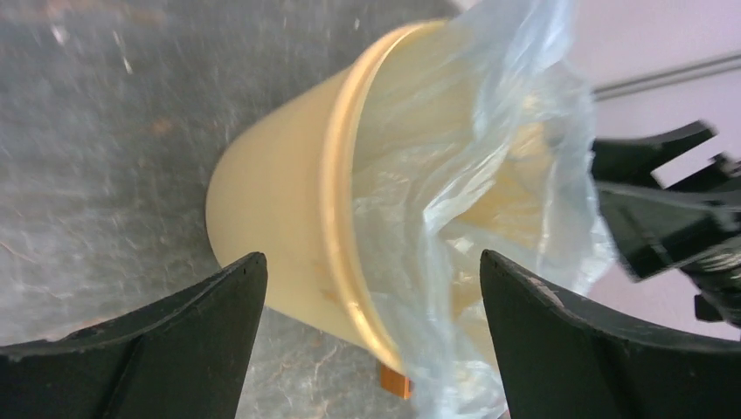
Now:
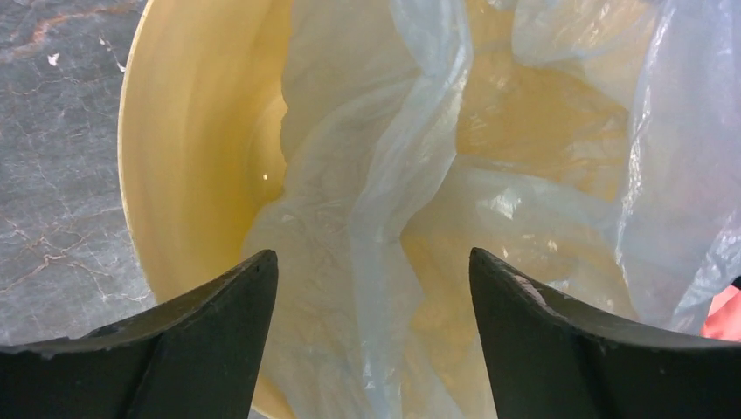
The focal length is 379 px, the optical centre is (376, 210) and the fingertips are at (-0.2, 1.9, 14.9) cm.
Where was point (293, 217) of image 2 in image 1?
[367, 210]
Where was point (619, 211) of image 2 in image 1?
[536, 253]
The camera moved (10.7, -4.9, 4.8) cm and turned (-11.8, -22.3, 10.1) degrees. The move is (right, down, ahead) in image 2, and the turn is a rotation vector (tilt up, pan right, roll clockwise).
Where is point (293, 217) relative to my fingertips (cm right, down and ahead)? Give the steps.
Match in image 1: (367, 210)
Lens distortion: small
Without the rotation = (367, 210) rotated by (11.8, 22.3, -10.1) degrees = (515, 115)
Shift in x = 515 - 293 = 222 px
Pixels from centre = 515 - 376 = 139 px
Depth = (focal length * move right - pixels from centre * move ahead) / shift = (379 * 10.7 - 139 * 4.8) / 222 = (4055.3 - 667.2) / 222 = 3388.1 / 222 = 15.3 cm
Right of the camera = (x - centre x) * depth / focal length = (293 - 376) * 15.3 / 379 = -3.4 cm
Down from the camera = (y - centre y) * depth / focal length = (217 - 210) * 15.3 / 379 = 0.3 cm
From the fingertips = (right, down, depth) - fingertips = (-3.4, 0.3, 15.3) - (-0.2, 1.9, 14.9) = (-3.2, -1.6, 0.4) cm
Between the fingers? maybe
